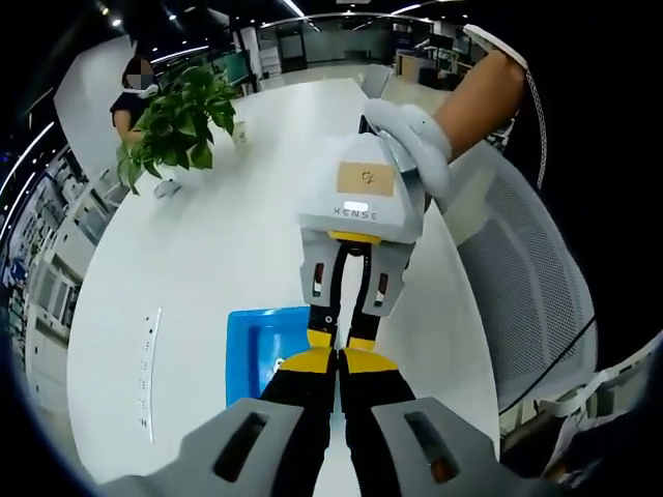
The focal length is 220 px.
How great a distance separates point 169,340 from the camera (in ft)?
0.938

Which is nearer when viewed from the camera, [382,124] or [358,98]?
[382,124]

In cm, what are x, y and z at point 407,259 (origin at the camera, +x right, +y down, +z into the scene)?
(5.3, 0.7, 15.4)

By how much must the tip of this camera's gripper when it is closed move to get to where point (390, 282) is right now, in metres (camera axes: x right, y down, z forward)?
(0.037, -0.034, 0.043)

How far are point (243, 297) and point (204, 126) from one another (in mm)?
435

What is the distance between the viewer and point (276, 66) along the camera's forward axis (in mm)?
4581

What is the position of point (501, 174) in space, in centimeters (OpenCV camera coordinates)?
(28.8, -13.0, 28.2)

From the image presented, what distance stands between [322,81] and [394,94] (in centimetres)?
264.7

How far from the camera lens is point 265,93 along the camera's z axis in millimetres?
1191

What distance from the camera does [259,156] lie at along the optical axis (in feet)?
1.937

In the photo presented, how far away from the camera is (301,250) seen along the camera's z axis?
376 millimetres

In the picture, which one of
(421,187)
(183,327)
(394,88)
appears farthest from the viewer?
(394,88)

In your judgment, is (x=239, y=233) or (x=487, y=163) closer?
(x=487, y=163)

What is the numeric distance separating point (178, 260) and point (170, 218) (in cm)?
18.1

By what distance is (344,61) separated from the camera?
4.475 m

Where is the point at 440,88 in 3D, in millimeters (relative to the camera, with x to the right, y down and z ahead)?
(2380, -3653, 3530)

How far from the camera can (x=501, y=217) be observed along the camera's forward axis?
301 mm

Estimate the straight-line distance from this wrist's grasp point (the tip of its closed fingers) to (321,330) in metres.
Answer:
0.055

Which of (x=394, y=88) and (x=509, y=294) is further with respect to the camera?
(x=394, y=88)

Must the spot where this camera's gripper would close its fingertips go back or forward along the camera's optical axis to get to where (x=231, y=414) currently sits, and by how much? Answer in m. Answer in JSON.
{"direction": "back", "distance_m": 0.069}

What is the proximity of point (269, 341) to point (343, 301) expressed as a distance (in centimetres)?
12.3

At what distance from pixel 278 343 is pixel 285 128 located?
0.718m

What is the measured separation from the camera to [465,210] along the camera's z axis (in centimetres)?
39.1

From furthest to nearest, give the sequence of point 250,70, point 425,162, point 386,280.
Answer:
point 250,70, point 386,280, point 425,162

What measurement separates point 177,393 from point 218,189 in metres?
0.495

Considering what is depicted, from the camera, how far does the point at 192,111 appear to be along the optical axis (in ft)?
1.107

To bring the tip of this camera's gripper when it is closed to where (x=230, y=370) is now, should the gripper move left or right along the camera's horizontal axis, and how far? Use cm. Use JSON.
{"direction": "left", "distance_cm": 13.4}
